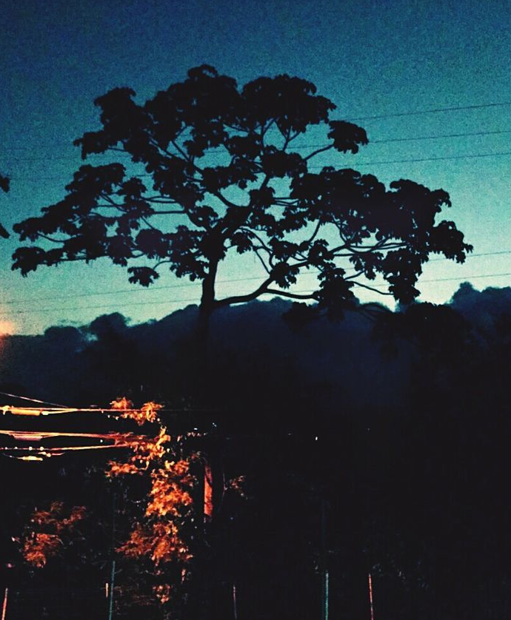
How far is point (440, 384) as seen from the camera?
25261 millimetres

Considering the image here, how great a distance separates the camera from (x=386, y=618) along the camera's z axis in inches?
653

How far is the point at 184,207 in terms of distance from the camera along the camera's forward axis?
748 inches

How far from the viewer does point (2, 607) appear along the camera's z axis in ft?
53.0

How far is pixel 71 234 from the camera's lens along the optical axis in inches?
751

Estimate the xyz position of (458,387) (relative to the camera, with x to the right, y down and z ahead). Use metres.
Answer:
(5.94, 2.26, 24.03)

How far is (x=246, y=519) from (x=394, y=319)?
5749 millimetres

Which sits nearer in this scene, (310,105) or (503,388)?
(310,105)

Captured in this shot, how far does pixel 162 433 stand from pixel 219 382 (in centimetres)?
288

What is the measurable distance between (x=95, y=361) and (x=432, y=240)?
9.09 meters

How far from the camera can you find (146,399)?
57.2 ft

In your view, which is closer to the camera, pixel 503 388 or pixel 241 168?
pixel 241 168

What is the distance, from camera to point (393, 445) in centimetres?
2320

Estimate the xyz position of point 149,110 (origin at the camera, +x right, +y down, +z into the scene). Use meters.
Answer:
(-2.45, -4.65, 19.15)

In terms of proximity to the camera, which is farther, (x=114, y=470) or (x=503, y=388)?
(x=503, y=388)

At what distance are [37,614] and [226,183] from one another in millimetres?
9999

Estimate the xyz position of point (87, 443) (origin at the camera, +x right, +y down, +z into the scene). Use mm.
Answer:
(-4546, 3619, 22722)

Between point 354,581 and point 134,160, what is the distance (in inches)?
410

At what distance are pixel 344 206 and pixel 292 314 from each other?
9.08ft

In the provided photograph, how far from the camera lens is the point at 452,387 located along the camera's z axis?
2427 cm

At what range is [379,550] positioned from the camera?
17.6m
